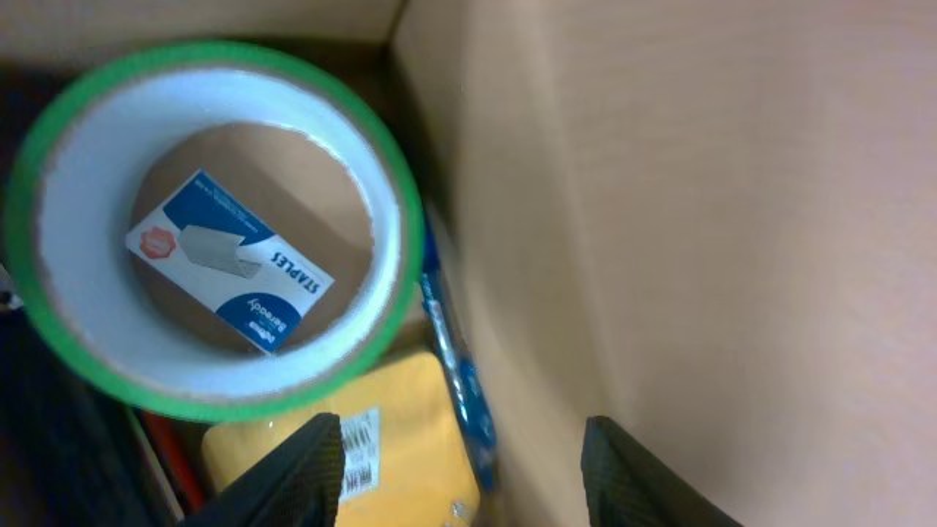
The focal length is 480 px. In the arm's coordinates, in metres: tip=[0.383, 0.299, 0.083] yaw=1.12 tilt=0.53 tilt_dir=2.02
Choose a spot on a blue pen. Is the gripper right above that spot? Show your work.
Blue pen: at (473, 415)
Where the gripper would land: (391, 359)
Error right in the picture ≈ 0.031 m
Error up in the picture ≈ -0.022 m
Picture right, in the arm's axes = (cos(yaw), sin(yaw)) = (cos(1.12), sin(1.12)) = (0.436, 0.900)
Picture up, in the arm's axes = (-sin(yaw), cos(yaw)) = (-0.900, 0.436)
Move = error right * picture right + error up * picture up = 0.031 * (0.436, 0.900) + (-0.022) * (-0.900, 0.436) = (0.033, 0.018) m
Target = tip + move = (0.383, 0.299) + (0.033, 0.018) = (0.416, 0.317) m
Length of the move = sqrt(0.033^2 + 0.018^2) = 0.038 m
Lined up (within 0.02 m)? 0.038 >= 0.02, so no
